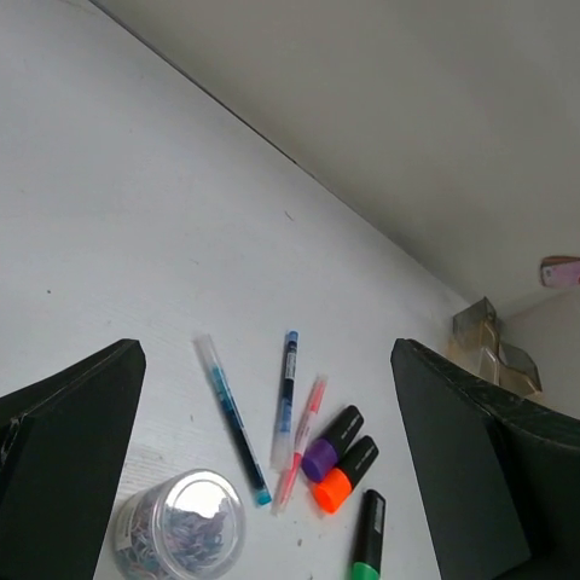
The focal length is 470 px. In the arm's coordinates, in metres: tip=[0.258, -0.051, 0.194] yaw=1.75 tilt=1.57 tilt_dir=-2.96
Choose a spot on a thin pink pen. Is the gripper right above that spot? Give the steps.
Thin pink pen: pixel (318, 392)
Where the gripper would land: (41, 491)
Gap right in the image ≈ 0.224 m
Gap up in the image ≈ 0.139 m
Image right, in the arm's axes = (cos(yaw), sin(yaw)) = (cos(1.75), sin(1.75)) = (-0.178, 0.984)
Image up, in the arm's axes = (-sin(yaw), cos(yaw)) = (-0.984, -0.178)
Move = gap right × image right + gap up × image up = 0.224 × (-0.178, 0.984) + 0.139 × (-0.984, -0.178) = (-0.177, 0.196) m
Goal = tip + move = (0.258, -0.051) + (-0.177, 0.196) = (0.081, 0.145) m
Length of the move = √((-0.177)² + 0.196²) = 0.264 m
Lined up (within 0.02 m)? 0.264 ≥ 0.02, so no
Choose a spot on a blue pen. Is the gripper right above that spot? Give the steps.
Blue pen: pixel (204, 347)
Where the gripper would land: (41, 491)
Gap right in the image ≈ 0.091 m
Gap up in the image ≈ 0.134 m
Image right, in the arm's axes = (cos(yaw), sin(yaw)) = (cos(1.75), sin(1.75)) = (-0.178, 0.984)
Image up, in the arm's axes = (-sin(yaw), cos(yaw)) = (-0.984, -0.178)
Move = gap right × image right + gap up × image up = 0.091 × (-0.178, 0.984) + 0.134 × (-0.984, -0.178) = (-0.148, 0.066) m
Goal = tip + move = (0.258, -0.051) + (-0.148, 0.066) = (0.110, 0.015) m
Length of the move = √((-0.148)² + 0.066²) = 0.162 m
Lined up (within 0.02 m)? 0.162 ≥ 0.02, so no
